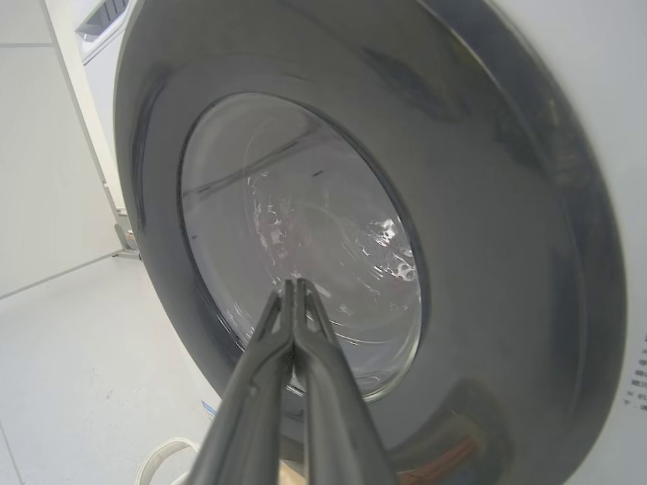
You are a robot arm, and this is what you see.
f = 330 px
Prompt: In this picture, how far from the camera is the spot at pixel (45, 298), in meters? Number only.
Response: 1.611

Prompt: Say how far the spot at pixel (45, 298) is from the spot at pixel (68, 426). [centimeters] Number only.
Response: 115.4

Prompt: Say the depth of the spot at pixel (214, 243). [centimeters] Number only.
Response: 41.6

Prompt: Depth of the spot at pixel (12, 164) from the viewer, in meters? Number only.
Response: 1.471

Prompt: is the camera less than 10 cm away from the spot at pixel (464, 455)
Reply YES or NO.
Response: NO

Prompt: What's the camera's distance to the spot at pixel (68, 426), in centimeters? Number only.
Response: 80.1

